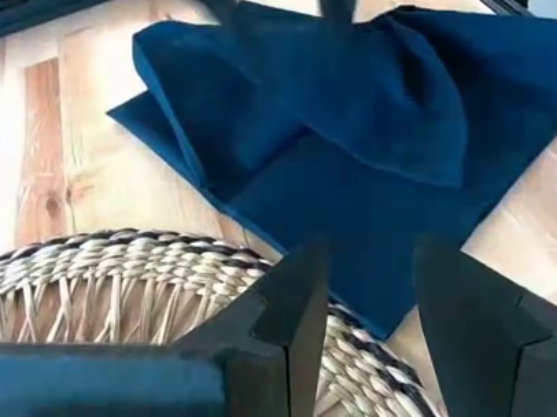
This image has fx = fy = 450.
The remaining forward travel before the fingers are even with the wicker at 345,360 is 5.4 cm.
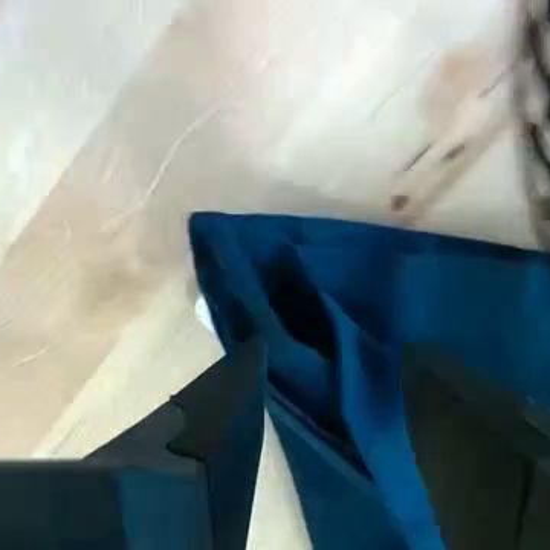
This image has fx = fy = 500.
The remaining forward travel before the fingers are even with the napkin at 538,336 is 3.9 cm.
